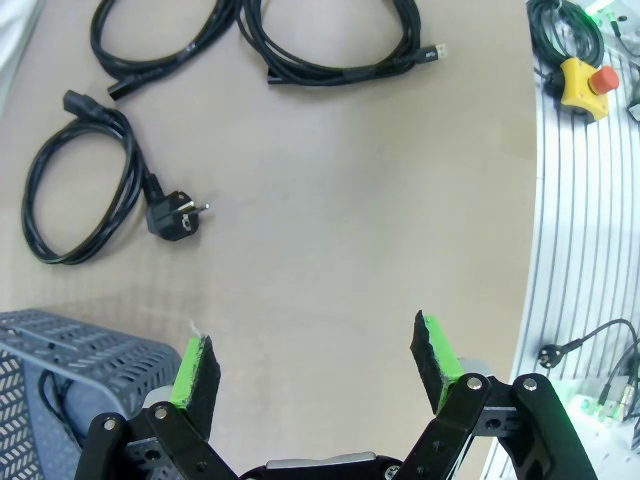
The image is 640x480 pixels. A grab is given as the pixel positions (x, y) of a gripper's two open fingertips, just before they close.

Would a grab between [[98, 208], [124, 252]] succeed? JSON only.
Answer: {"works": true}

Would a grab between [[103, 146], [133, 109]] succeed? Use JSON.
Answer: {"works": true}

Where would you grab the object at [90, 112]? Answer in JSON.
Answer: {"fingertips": [[98, 199], [142, 242]]}

